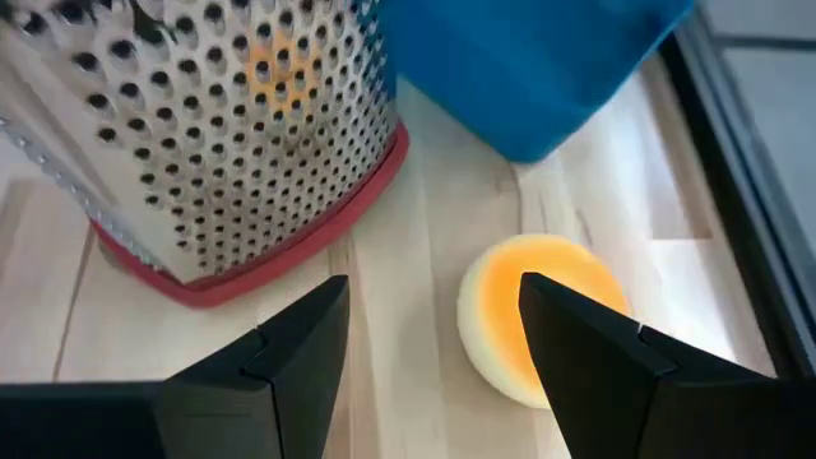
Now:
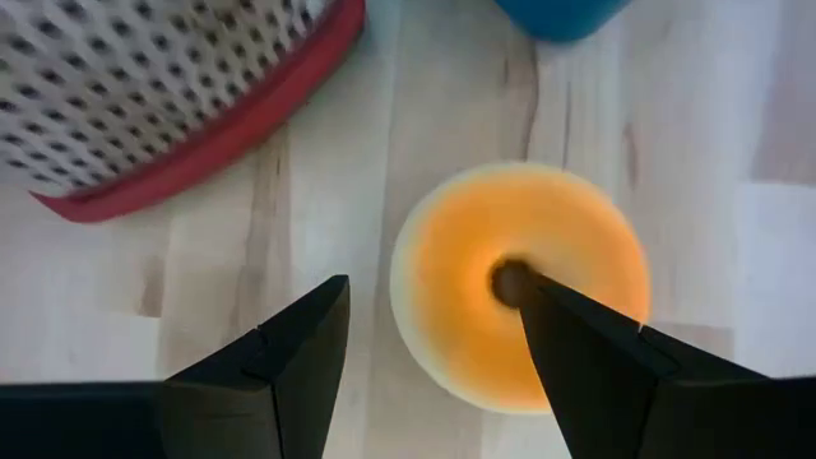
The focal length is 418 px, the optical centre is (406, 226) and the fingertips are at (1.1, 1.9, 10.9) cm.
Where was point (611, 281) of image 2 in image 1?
[603, 297]
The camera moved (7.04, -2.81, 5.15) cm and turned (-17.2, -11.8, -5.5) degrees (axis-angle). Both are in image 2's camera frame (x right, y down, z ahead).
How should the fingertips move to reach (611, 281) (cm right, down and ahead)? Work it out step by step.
Match in image 1: (603, 297)
Lens distortion: small
Without the rotation = (603, 297) rotated by (17.2, 11.8, 5.5) degrees = (715, 197)
Parallax in x = 715 - 611 = 104 px
Pixels from centre = 715 - 406 = 309 px
Depth = (focal length * move right - pixels from centre * move ahead) / parallax = (418 * 7.04 - 309 * 5.15) / 104 = (2942.72 - 1591.35) / 104 = 1351.37 / 104 = 13.0 cm
Right of the camera = (x - centre x) * depth / focal length = (611 - 406) * 13.0 / 418 = 6.4 cm
Down from the camera = (y - centre y) * depth / focal length = (281 - 226) * 13.0 / 418 = 1.7 cm
From the fingertips = (right, down, depth) - fingertips = (6.4, 1.7, 13.0) - (1.1, 1.9, 10.9) = (5.3, -0.2, 2.1) cm
Between the fingers? no
